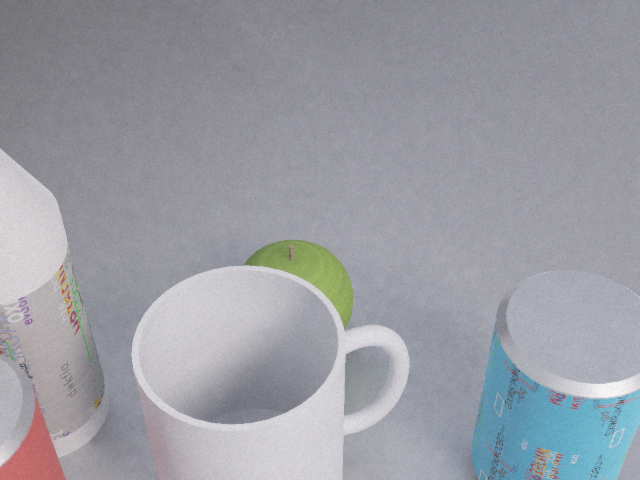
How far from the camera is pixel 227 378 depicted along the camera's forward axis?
1.586ft

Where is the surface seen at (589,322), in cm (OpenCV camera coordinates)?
(11.9, 3.6, 40.9)

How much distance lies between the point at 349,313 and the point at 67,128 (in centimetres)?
29.9

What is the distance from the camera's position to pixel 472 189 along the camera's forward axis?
0.643m

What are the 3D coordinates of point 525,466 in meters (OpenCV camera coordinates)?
(0.095, 0.105, 0.431)

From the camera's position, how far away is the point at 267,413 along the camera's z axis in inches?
19.80

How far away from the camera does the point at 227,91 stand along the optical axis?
2.391ft

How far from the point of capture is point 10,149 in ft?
2.220

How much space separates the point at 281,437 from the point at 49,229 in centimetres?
13.7

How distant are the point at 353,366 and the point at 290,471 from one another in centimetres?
14.0

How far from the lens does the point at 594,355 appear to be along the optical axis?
15.58 inches

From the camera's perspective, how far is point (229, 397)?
0.495 metres

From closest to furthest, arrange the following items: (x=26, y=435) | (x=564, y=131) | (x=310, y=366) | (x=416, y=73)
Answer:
(x=26, y=435), (x=310, y=366), (x=564, y=131), (x=416, y=73)

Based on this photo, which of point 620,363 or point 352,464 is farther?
point 352,464

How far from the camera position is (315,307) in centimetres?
42.6

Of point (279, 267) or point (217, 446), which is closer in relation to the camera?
point (217, 446)

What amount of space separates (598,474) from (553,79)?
0.394 meters
